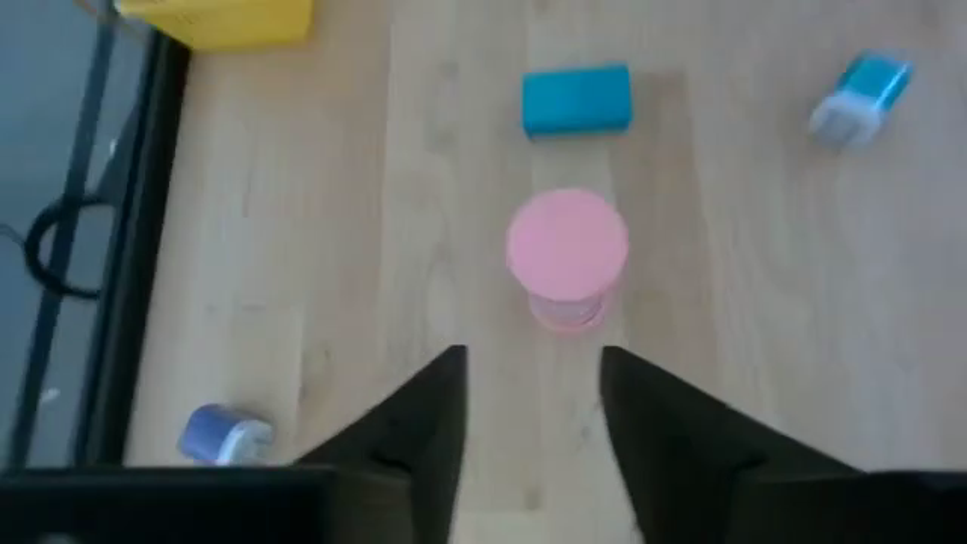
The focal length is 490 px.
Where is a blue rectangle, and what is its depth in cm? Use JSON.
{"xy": [576, 98], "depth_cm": 28.0}
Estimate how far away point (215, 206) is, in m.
0.325
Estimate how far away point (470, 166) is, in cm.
29.9
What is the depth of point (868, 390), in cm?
23.5
